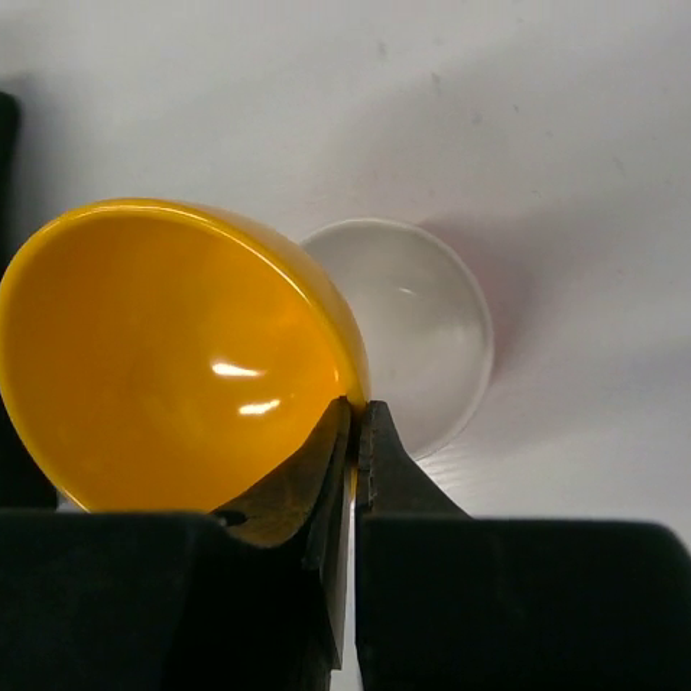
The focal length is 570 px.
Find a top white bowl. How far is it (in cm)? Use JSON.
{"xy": [415, 297], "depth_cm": 31.0}
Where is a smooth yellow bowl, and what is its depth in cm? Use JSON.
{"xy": [174, 346], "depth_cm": 19.6}
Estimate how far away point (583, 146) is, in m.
0.281
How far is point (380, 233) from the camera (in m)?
0.299
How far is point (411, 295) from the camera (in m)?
0.310
